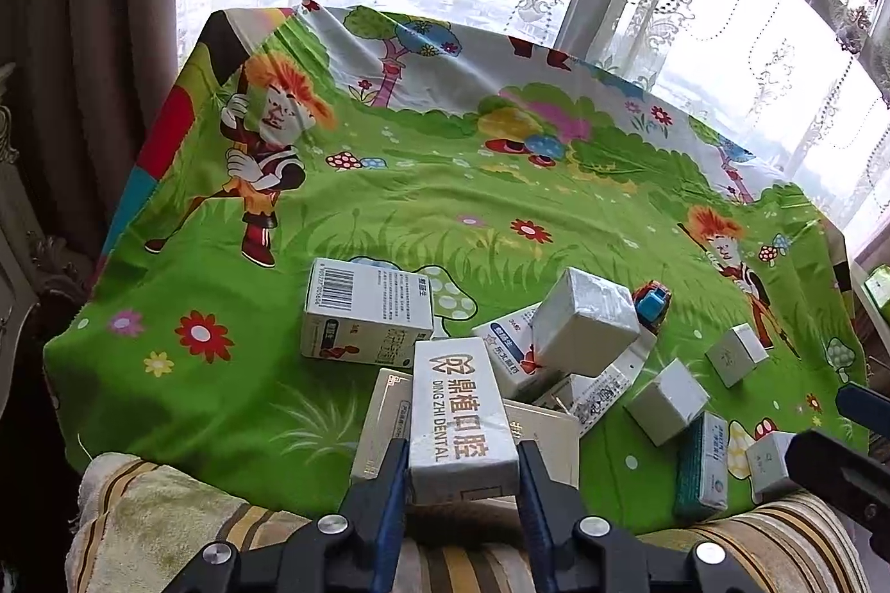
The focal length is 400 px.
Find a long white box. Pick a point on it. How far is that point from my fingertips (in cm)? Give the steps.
Where the fingertips would meet: at (460, 450), depth ~ 13.1 cm
Long white box: at (460, 416), depth ~ 12.3 cm
Ahead = object depth - fingertip depth = 12.3 - 13.1 = -0.8 cm
Right of the fingertips ~ 0.0 cm
Down from the fingertips ~ -1.3 cm
Straight-line distance = sqrt(ahead**2 + right**2 + down**2) = sqrt((-0.8)**2 + 0.0**2 + (-1.3)**2) = 1.5 cm
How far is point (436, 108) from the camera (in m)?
0.438
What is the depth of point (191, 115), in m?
0.214
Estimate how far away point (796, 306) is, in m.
0.403
